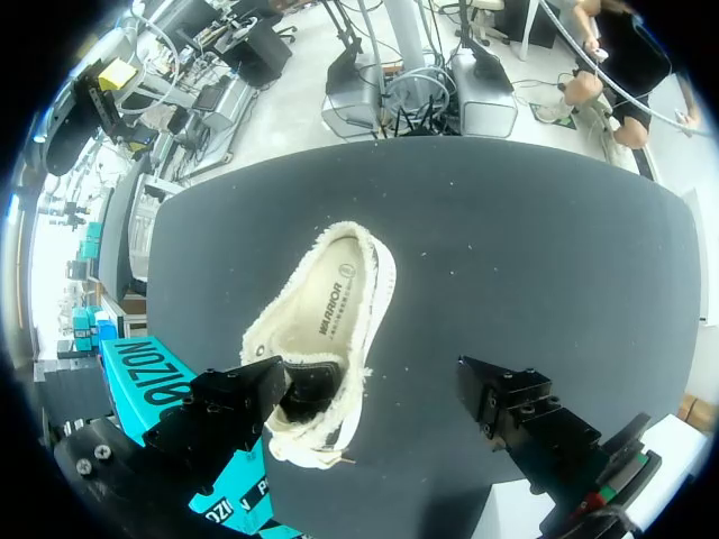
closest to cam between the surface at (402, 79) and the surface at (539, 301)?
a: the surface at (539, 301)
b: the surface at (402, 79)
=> a
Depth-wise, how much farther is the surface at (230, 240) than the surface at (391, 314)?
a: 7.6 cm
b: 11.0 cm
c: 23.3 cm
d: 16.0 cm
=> a
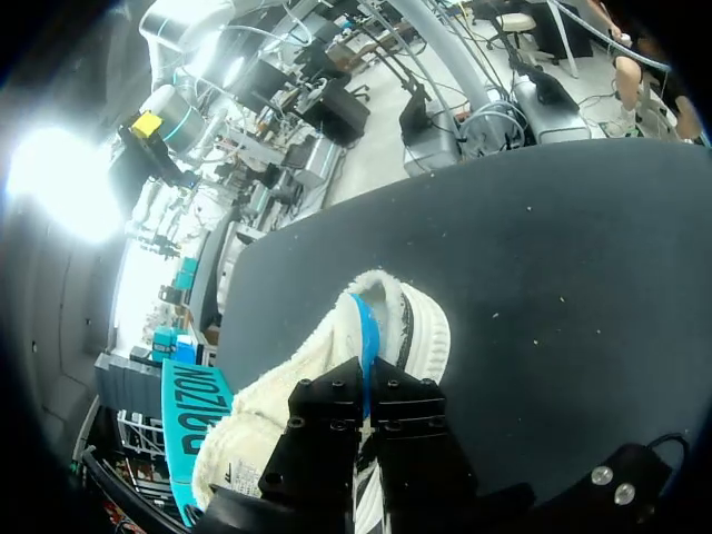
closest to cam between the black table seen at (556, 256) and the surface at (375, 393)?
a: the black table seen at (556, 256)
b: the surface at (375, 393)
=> b
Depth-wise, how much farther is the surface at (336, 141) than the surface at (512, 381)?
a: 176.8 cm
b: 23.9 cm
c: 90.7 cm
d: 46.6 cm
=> a
